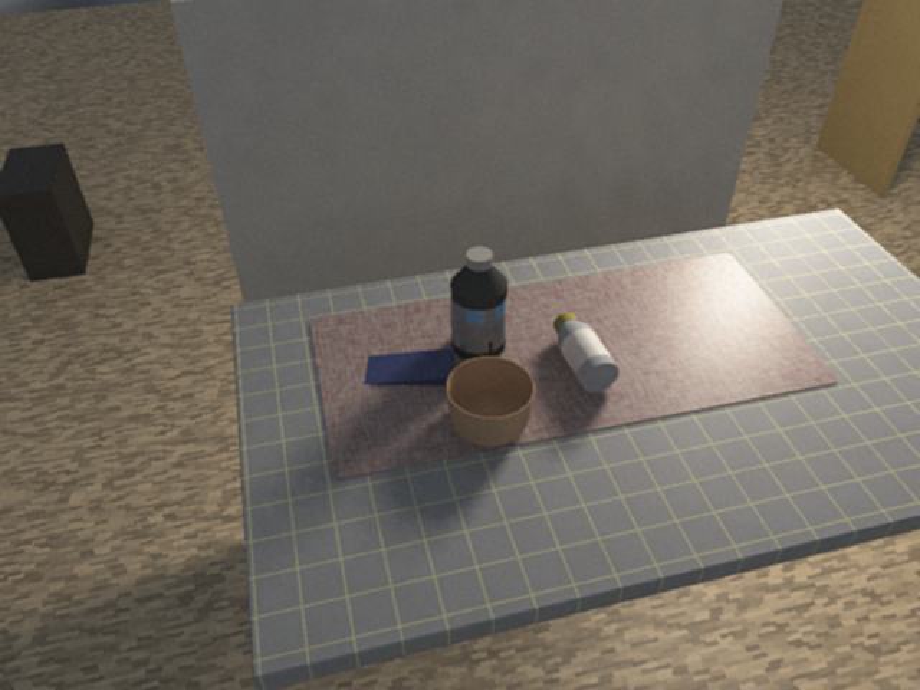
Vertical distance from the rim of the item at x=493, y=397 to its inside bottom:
48 millimetres
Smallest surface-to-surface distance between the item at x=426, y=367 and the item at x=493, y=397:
21 millimetres
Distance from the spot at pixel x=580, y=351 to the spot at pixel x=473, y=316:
129 millimetres
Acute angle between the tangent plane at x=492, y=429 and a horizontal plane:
86 deg
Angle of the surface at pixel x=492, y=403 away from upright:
90 deg
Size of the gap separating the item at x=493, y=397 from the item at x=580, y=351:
65 millimetres
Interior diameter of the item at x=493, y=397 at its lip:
93 millimetres
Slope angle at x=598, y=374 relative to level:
89 deg
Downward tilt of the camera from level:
42 deg
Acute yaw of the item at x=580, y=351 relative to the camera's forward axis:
17 deg
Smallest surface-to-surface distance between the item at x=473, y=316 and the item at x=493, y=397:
45 millimetres
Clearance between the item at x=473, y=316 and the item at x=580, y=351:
59 millimetres
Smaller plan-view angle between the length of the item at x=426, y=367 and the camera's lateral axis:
2 deg
